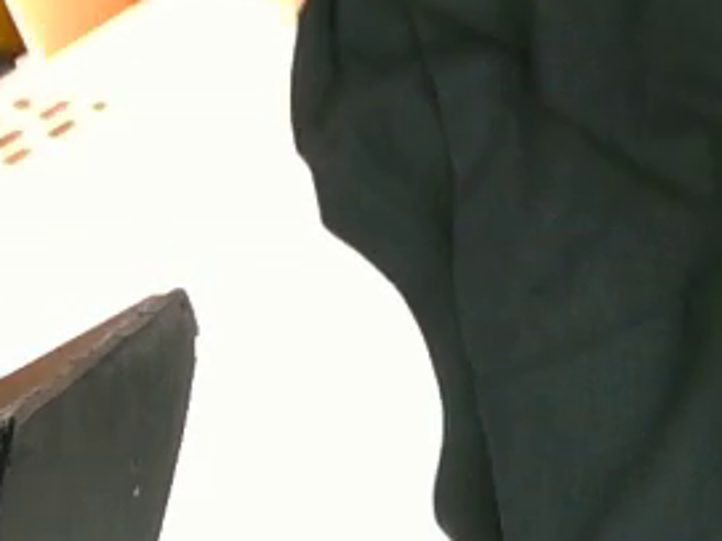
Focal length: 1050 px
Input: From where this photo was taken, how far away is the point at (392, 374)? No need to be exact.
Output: 38 centimetres.
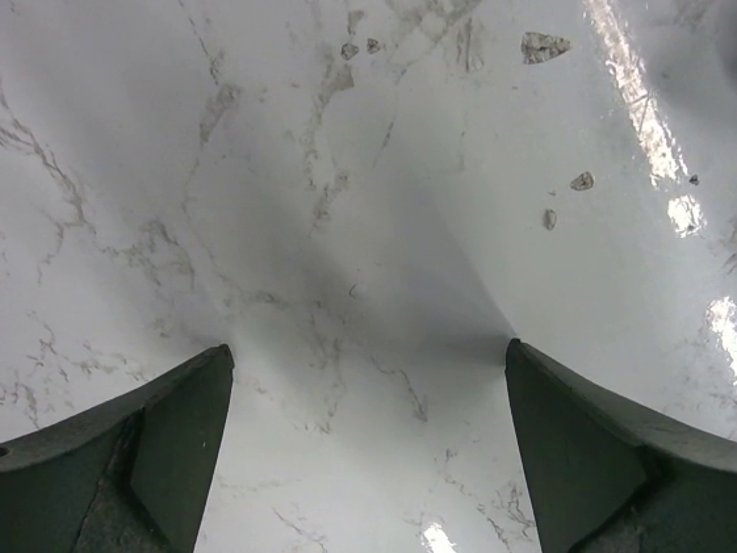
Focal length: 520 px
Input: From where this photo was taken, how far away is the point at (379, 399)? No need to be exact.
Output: 16 centimetres.
